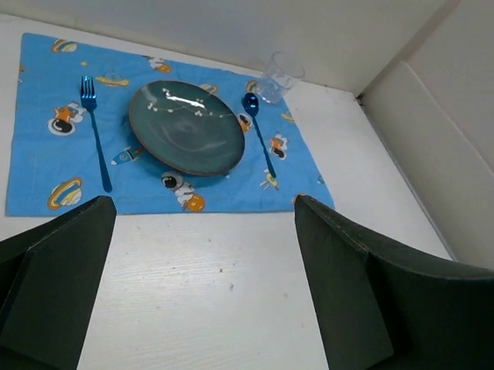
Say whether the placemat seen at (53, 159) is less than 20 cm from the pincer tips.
No.
